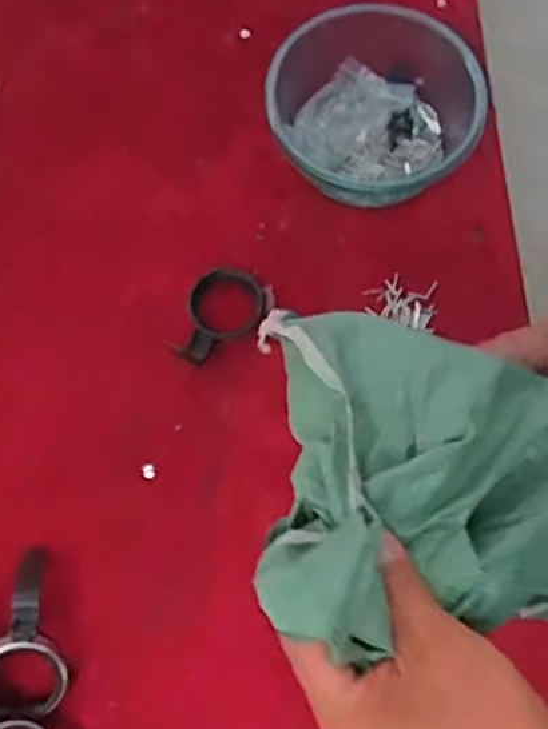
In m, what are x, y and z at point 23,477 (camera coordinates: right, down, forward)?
(-0.225, 0.101, 0.722)

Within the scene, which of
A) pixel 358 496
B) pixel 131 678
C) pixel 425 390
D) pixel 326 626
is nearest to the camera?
pixel 326 626

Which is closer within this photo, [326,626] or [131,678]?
[326,626]

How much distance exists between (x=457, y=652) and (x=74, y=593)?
448 millimetres

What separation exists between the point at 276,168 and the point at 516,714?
565 mm

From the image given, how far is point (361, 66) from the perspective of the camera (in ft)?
2.52

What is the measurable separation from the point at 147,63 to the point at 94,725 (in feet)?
2.12

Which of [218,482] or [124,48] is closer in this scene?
[218,482]

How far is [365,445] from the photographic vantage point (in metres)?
0.40

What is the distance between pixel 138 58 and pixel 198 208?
7.53 inches

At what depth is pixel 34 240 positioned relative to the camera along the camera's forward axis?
77.0 centimetres

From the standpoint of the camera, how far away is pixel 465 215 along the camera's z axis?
0.75 meters

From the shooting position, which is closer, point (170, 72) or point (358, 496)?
point (358, 496)

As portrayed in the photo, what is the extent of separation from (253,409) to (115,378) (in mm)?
132

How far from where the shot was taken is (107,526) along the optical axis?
72.3cm

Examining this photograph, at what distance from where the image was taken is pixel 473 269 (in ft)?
2.47

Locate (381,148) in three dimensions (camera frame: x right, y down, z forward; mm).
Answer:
(110, -220, 780)

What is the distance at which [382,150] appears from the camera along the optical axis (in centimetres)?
78.0

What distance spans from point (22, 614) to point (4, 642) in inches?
1.08

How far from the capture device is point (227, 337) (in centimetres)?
75.4

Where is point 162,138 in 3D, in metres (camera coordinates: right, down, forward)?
(-0.118, -0.241, 0.822)

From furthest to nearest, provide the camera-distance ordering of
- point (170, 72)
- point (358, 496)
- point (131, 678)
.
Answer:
point (170, 72)
point (131, 678)
point (358, 496)

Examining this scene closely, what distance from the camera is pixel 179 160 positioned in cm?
81.4
